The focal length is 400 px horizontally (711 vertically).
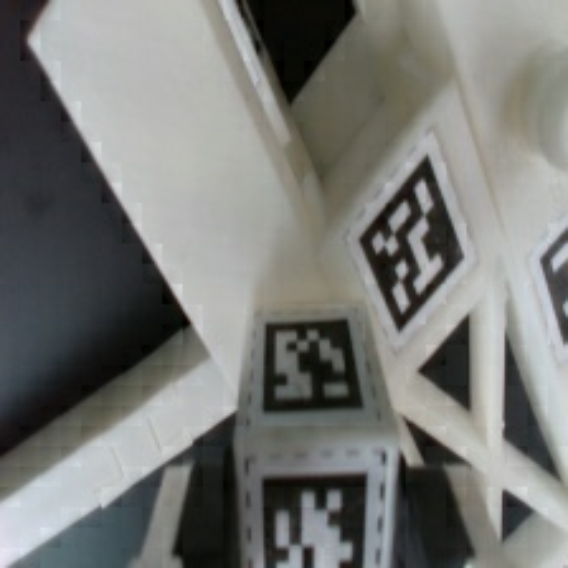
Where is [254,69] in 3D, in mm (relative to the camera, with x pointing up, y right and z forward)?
(47, -13, 158)

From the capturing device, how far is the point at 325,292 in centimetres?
10.2

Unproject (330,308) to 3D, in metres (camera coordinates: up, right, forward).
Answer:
(-0.004, 0.011, 0.101)

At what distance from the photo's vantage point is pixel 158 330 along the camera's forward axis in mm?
210

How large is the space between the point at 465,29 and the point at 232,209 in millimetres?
57

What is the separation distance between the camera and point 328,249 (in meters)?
0.099

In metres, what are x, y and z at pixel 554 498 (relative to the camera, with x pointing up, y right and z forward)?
(-0.045, 0.098, 0.147)

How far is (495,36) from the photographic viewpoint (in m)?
0.089

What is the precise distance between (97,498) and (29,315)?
0.206 ft

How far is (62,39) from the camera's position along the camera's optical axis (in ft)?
0.271

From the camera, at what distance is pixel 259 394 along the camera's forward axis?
7.3cm

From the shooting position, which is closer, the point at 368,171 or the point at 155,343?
the point at 368,171

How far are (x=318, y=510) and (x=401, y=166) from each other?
51mm

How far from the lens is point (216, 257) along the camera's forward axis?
96mm

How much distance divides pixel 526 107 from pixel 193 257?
79 millimetres

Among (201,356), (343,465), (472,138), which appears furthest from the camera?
(201,356)

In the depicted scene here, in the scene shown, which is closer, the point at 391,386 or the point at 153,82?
the point at 153,82

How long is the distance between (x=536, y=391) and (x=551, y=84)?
6.5cm

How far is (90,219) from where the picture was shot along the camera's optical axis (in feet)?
0.636

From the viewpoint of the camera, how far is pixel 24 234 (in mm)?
193

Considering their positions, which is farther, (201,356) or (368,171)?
(201,356)

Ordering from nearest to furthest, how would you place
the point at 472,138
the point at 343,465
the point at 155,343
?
the point at 343,465
the point at 472,138
the point at 155,343
